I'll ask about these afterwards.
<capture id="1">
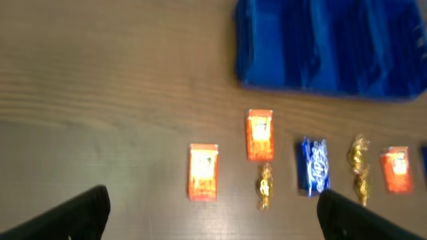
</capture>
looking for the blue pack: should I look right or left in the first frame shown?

right

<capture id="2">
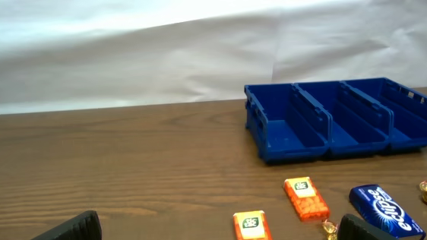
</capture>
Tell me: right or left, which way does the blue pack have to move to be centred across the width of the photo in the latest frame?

left

